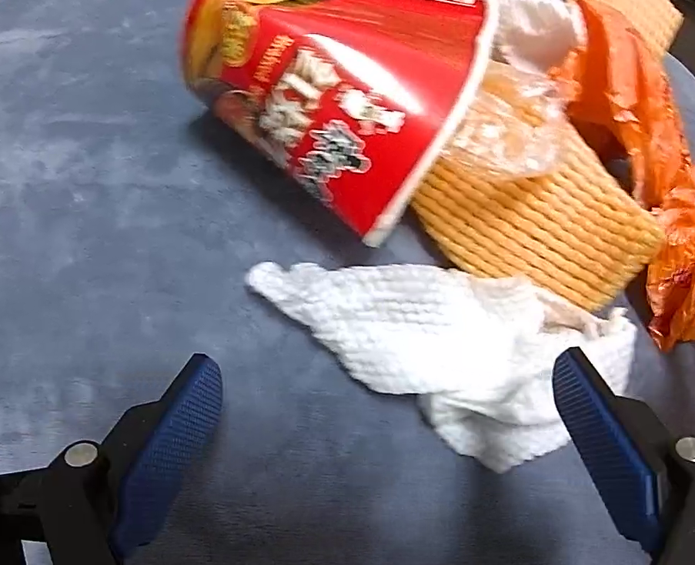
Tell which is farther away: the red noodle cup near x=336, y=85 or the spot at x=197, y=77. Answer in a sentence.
That's the spot at x=197, y=77.
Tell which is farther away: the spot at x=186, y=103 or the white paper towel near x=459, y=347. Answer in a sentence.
That's the spot at x=186, y=103.
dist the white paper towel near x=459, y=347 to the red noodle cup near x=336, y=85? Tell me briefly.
Looks like 0.090 metres.
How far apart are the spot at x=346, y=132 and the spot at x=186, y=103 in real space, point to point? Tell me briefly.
Somewhere around 0.115 metres.
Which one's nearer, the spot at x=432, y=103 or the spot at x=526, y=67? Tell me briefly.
the spot at x=432, y=103
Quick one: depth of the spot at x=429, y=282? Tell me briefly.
0.150 metres.
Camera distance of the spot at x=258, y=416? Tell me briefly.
0.148 metres from the camera.
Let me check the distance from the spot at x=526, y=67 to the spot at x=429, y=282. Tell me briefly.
~0.123 metres
